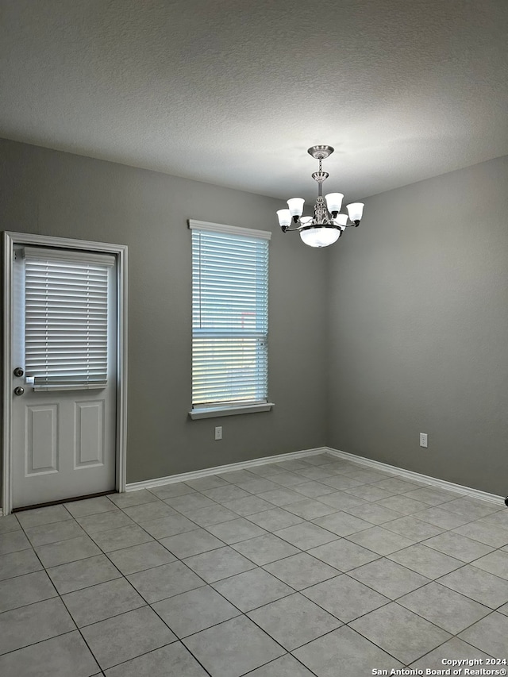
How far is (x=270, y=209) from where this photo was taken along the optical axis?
4938 millimetres

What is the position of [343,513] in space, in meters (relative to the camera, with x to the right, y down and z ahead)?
(0.66, 1.28, 3.59)

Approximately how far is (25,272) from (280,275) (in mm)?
2417

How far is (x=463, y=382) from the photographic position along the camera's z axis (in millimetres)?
4066

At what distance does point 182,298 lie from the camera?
4.36 meters

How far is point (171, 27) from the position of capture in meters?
2.23

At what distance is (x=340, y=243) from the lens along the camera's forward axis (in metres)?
5.24

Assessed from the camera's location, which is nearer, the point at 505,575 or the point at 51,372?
the point at 505,575

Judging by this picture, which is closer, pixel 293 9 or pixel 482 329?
pixel 293 9

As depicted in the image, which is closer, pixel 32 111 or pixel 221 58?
pixel 221 58

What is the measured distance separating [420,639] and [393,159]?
3.25 metres

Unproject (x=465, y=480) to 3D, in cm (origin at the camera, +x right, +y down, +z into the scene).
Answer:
(176, 118, 405)

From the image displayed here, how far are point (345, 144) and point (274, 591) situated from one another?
2.96 m

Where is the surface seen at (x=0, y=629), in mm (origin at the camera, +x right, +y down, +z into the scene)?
(-1120, 1287, 2156)

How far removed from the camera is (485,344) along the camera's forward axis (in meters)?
3.91

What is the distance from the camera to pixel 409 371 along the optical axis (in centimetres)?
452

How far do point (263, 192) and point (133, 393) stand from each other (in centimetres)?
229

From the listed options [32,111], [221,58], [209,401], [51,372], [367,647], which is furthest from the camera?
[209,401]

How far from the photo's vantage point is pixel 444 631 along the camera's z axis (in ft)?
7.07

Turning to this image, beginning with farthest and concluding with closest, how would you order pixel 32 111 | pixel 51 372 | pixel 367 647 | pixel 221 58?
pixel 51 372 → pixel 32 111 → pixel 221 58 → pixel 367 647

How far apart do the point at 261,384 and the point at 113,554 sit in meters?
2.35

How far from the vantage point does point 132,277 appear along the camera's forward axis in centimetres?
410

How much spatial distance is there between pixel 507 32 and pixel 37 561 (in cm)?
365
